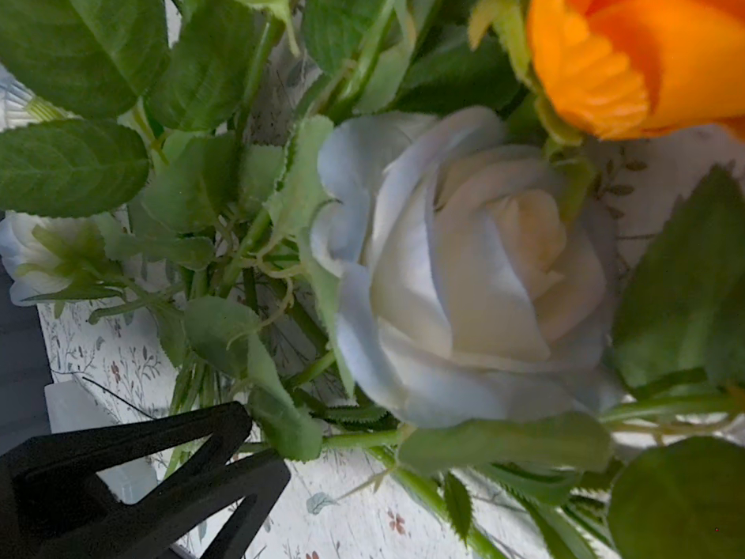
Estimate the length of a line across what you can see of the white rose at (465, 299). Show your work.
True size ≈ 5.7 cm
Opposite edges: (452, 115), (474, 418)
Apparent size = √((474 − 452)² + (418 − 115)²) = 304 px
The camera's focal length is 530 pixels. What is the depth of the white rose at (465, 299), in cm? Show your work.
Depth = focal length × true size / apparent size = 530 × 5.7 / 304 = 9.9 cm
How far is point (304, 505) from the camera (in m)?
0.275
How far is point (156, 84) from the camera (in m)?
0.159
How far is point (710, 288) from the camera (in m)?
0.122
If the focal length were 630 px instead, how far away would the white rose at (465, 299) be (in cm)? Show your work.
Depth = focal length × true size / apparent size = 630 × 5.7 / 304 = 11.8 cm
